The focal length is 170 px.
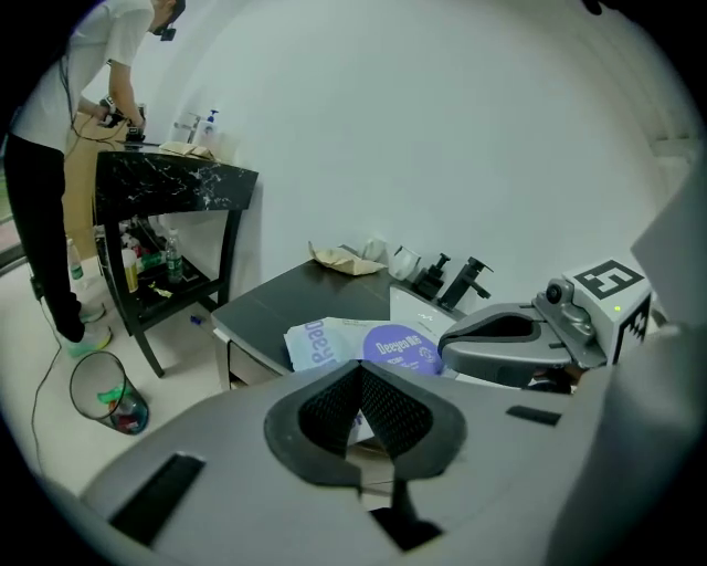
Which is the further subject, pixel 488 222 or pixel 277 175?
pixel 277 175

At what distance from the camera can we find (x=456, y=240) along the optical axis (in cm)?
46.2

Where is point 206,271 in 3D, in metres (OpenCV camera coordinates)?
(-0.773, -0.051, 0.692)

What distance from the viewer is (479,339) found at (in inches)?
4.33

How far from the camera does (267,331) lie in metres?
0.141

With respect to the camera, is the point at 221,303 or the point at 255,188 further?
the point at 221,303

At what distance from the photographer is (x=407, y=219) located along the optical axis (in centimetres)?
47.6

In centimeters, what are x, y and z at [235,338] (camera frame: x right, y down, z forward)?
(-10.3, 5.0, 12.1)

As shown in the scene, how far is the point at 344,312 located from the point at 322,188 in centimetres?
44.5

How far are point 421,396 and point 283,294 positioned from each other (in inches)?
7.23

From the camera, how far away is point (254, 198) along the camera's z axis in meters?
0.549

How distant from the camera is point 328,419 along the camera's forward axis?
0.065 metres

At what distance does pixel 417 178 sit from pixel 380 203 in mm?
133

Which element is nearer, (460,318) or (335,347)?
(335,347)

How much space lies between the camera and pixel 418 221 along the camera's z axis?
1.545ft

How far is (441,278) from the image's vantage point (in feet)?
1.682

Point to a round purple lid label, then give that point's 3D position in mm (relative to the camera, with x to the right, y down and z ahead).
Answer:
(401, 348), at (47, 68, 158)

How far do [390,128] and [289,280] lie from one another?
523 mm
